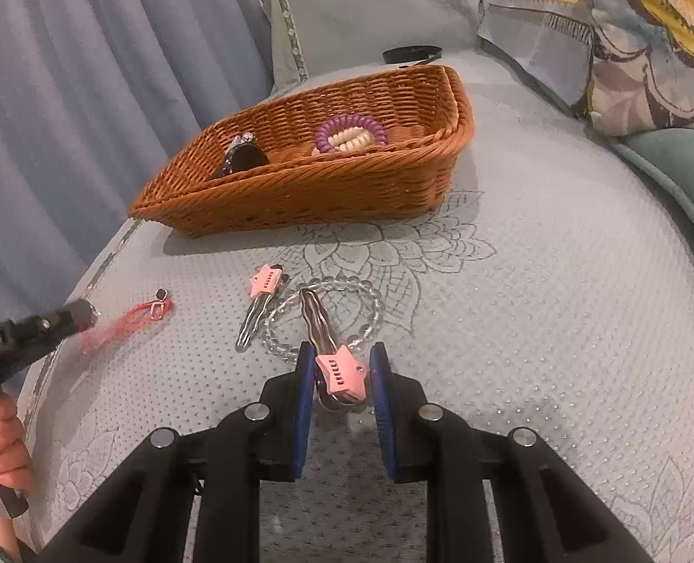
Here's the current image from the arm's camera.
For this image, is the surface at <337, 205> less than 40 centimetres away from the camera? yes
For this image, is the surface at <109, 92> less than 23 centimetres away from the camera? no
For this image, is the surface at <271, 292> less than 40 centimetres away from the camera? yes
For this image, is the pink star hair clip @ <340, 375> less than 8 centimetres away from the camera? no
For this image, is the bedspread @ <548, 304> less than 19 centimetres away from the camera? yes
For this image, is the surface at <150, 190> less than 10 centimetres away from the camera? no
